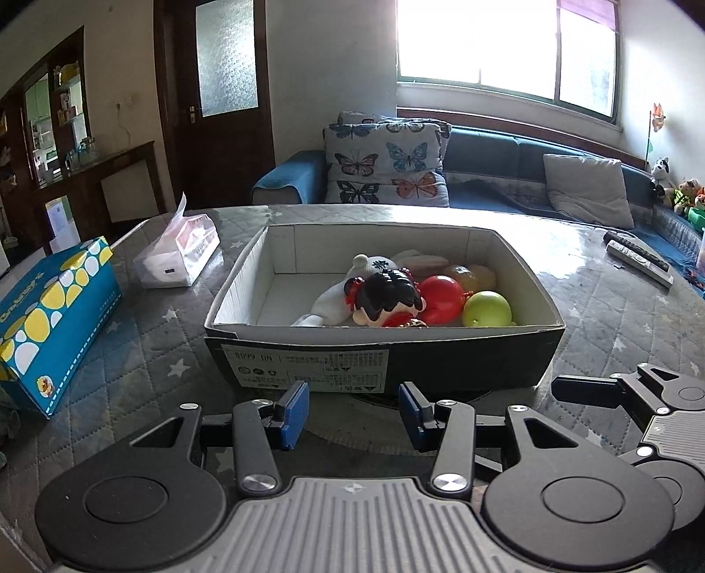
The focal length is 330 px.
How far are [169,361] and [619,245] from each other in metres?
0.76

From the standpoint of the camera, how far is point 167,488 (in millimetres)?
52

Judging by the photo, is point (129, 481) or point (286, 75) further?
point (286, 75)

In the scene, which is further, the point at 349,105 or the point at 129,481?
the point at 349,105

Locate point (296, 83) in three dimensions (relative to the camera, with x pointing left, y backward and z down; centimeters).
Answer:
(35.6, -164.9, -138.5)

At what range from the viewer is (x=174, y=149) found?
1.98 meters

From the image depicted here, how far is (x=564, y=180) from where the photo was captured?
1.56 meters

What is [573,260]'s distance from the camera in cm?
45.3

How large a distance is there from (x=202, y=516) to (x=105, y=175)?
2392 mm

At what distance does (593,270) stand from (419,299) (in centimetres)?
36.5

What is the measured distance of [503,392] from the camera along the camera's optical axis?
26.3cm

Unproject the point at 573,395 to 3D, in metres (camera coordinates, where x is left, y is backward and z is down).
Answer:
(-0.148, -0.180, 0.059)

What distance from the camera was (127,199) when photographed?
2.19m

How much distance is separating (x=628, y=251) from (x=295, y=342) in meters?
0.63

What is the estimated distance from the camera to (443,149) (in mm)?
1609

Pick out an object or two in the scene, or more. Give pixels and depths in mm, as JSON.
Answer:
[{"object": "black cardboard box", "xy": [384, 359], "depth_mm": 227}, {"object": "butterfly cushion", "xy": [388, 170], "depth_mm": 1542}, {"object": "red ball toy", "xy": [441, 295], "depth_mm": 307}, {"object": "yellowish toy", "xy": [474, 276], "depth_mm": 341}, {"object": "green ball toy", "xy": [487, 309], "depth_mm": 284}, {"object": "white plush rabbit", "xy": [335, 304], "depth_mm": 308}]

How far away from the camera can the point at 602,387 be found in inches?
6.30

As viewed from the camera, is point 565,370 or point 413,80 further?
point 413,80
